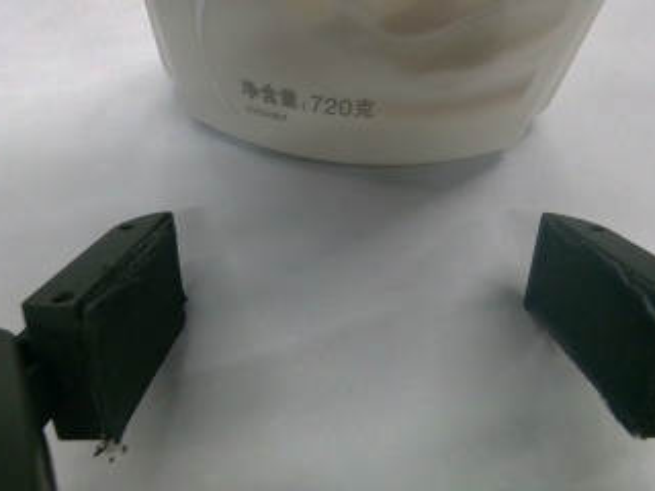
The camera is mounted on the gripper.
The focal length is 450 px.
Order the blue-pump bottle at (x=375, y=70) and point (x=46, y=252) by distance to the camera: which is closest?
blue-pump bottle at (x=375, y=70)

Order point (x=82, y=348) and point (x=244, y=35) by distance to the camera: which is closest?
point (x=82, y=348)

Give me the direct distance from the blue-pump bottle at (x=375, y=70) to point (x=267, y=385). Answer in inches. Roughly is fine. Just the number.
3

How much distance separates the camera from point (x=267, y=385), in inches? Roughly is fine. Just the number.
4

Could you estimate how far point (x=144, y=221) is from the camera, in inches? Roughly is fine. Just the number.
3

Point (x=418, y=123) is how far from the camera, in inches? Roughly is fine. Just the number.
4

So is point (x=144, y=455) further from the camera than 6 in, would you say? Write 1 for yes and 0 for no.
0

